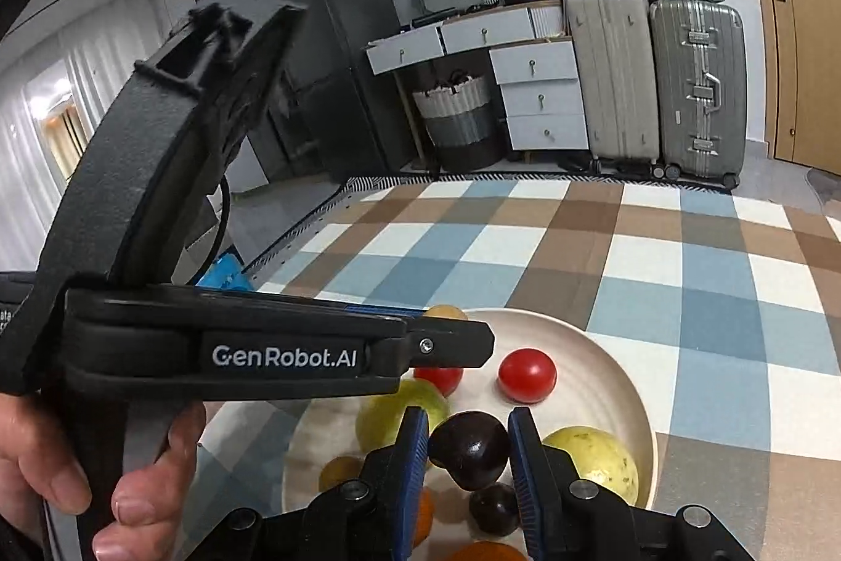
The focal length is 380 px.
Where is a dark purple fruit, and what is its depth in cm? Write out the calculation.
Location: (471, 444)
Endpoints: (443, 421), (501, 473)
Size in the image = √((501 - 443)² + (473 - 421)²) = 78 px
Actual size ≈ 2.6 cm
Distance from the camera = focal length · actual size / size in the image = 380 · 2.6 / 78 = 12.7 cm
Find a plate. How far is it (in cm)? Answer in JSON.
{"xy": [594, 391], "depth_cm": 20.2}
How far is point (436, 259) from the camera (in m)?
0.362
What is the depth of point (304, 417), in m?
0.211
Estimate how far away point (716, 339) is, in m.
0.217
